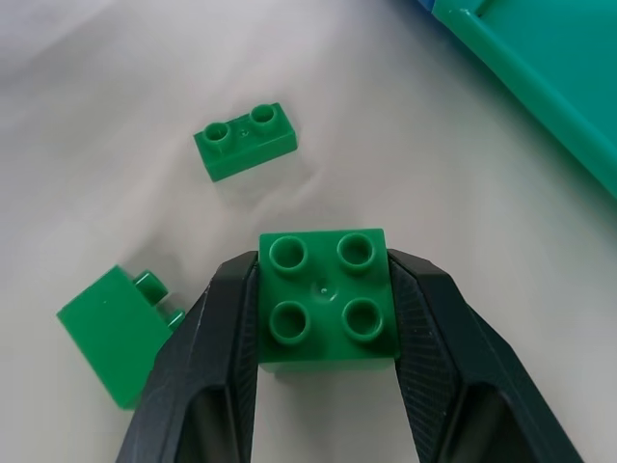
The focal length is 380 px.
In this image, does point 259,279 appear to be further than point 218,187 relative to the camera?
No

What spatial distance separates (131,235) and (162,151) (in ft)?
0.12

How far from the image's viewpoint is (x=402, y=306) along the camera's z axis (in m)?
0.08

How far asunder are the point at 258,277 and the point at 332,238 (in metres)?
0.02

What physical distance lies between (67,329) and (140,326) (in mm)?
20

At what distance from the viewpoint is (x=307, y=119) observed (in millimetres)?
152

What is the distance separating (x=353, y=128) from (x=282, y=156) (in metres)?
0.03

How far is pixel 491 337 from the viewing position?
0.06m

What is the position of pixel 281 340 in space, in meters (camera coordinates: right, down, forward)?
(-0.005, 0.023, 0.080)

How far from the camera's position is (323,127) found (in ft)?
0.49

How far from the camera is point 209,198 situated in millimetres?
140

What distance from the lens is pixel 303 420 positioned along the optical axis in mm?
93

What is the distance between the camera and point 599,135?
101 mm

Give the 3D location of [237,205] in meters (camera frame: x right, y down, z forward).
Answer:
(-0.024, -0.009, 0.138)

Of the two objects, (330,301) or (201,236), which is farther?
(201,236)

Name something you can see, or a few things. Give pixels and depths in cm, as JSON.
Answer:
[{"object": "square green block", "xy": [326, 300], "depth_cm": 8.5}]

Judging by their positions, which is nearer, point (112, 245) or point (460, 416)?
point (460, 416)

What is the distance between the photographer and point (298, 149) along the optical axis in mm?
146
